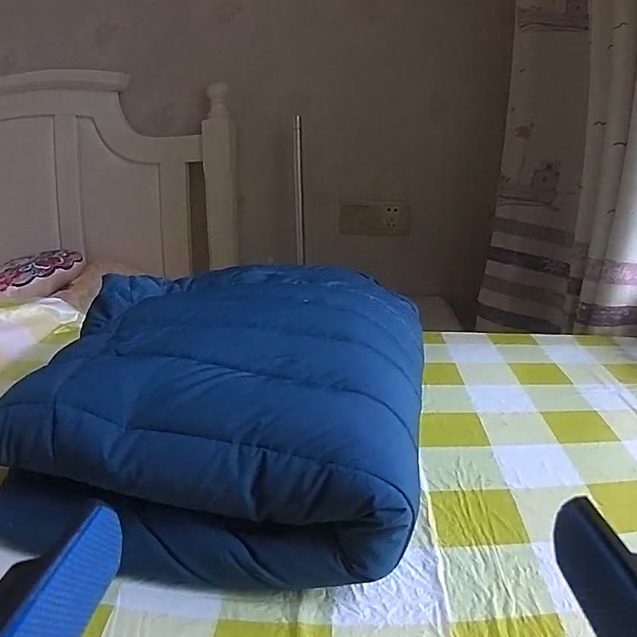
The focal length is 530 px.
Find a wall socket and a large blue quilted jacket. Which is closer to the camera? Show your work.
Wall socket: pixel (384, 217), depth ≈ 123.8 cm
Large blue quilted jacket: pixel (242, 413), depth ≈ 23.6 cm
Compare the depths: 23.6 < 123.8
Answer: large blue quilted jacket
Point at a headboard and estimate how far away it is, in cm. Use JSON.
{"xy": [9, 166], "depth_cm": 118.9}
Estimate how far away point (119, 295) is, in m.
0.355
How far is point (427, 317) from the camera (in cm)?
115.4
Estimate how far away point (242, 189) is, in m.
1.230
